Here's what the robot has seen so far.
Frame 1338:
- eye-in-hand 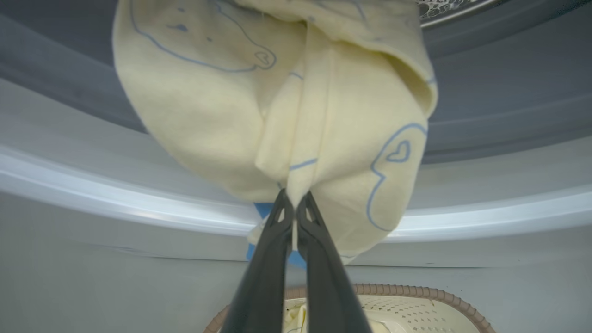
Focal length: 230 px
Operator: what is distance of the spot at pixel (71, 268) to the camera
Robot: 13.7 inches.
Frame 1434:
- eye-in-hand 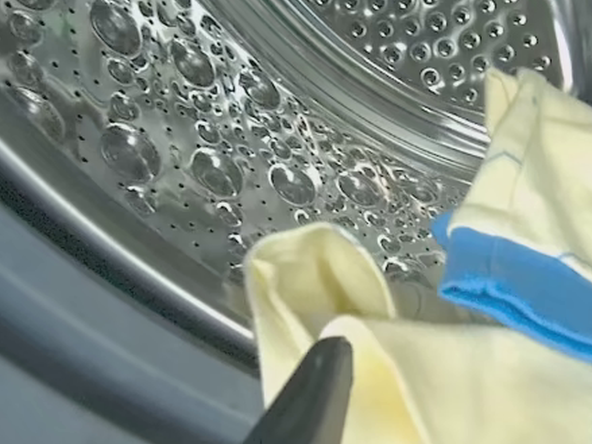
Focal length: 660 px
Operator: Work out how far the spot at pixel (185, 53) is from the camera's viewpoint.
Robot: 13.2 inches.
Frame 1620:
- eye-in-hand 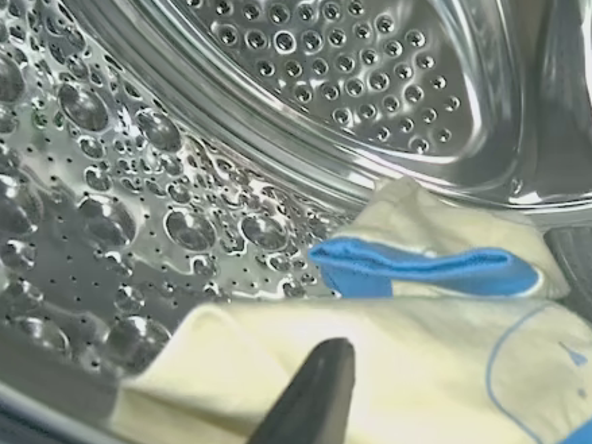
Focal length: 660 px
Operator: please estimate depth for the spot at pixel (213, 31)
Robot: 15.0 inches.
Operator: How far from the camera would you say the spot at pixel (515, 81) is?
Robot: 13.9 inches.
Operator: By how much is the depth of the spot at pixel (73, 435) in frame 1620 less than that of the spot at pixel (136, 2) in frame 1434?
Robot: 6.8 inches.
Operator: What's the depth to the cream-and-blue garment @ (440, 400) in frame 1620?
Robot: 6.2 inches.
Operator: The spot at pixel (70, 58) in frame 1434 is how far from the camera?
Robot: 11.5 inches.
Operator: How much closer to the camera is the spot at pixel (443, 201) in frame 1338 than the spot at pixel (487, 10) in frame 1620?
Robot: 7.2 inches.
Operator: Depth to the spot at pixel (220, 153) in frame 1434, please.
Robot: 12.6 inches.
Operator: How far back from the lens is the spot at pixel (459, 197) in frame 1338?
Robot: 5.8 inches.
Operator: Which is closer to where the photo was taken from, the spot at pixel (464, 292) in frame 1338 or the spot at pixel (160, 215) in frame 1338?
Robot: The spot at pixel (160, 215) in frame 1338.
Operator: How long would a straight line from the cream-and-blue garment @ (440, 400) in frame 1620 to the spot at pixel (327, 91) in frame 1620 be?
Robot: 10.3 inches.
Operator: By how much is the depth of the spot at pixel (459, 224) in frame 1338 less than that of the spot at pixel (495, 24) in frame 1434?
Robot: 8.3 inches.
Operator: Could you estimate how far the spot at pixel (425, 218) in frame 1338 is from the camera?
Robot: 6.3 inches.
